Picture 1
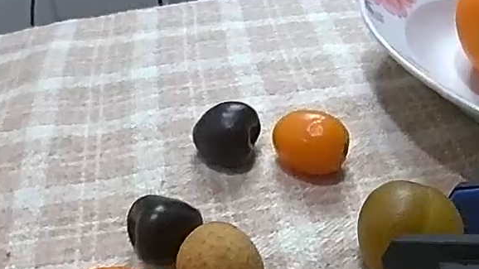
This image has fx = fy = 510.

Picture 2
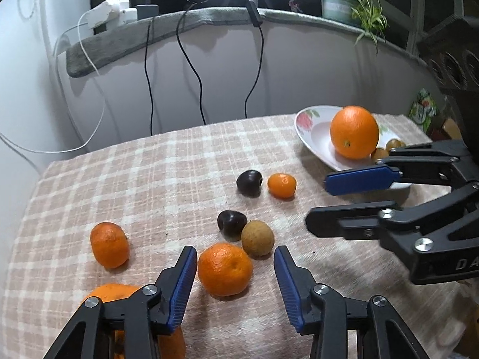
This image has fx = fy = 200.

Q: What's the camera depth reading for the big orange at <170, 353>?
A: Roughly 0.080 m from the viewpoint.
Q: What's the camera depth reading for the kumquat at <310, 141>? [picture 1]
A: 0.179 m, roughly.
